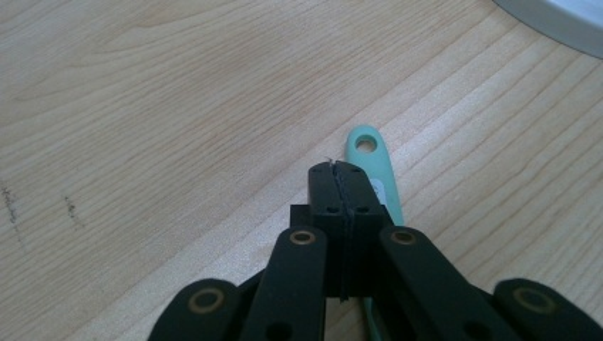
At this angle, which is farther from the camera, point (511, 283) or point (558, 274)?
point (558, 274)

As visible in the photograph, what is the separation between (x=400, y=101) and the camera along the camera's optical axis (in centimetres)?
12.6

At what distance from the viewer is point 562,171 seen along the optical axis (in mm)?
113

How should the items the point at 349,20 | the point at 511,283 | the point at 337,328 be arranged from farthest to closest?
the point at 349,20
the point at 337,328
the point at 511,283

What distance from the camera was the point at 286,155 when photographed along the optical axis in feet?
0.400

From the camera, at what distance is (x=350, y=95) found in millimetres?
129

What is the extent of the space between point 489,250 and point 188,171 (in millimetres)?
115

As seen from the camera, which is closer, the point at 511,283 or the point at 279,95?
the point at 511,283

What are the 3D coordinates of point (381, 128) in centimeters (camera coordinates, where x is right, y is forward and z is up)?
(3.2, 12.3, 1.7)

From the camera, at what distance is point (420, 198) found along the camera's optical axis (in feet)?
0.372

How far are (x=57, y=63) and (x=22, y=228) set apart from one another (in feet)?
0.253

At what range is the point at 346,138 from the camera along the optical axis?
12.2cm

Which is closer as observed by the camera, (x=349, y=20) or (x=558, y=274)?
(x=558, y=274)

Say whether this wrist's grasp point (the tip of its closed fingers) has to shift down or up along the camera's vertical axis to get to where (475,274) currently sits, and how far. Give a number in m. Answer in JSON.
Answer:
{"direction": "down", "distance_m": 0.028}

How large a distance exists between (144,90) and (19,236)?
2.95 inches

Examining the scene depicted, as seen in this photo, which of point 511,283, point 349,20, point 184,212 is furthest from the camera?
point 349,20

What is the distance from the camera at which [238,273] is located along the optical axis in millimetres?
109

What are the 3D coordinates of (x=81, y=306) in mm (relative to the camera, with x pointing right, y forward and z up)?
(-78, 109, -48)

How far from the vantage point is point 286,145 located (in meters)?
0.123

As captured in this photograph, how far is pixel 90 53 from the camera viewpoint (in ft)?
0.474

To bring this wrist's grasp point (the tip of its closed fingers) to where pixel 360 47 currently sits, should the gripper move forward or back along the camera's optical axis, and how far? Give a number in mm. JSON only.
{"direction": "forward", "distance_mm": 23}

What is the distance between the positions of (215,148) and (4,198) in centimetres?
8.7

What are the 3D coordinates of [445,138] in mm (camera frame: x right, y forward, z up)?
(56, 120, 13)

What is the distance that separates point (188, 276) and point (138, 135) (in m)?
0.063

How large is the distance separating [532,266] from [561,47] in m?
0.094

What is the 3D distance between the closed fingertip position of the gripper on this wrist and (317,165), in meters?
0.010

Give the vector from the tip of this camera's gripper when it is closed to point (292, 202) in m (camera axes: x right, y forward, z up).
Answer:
(-0.013, 0.002, -0.004)
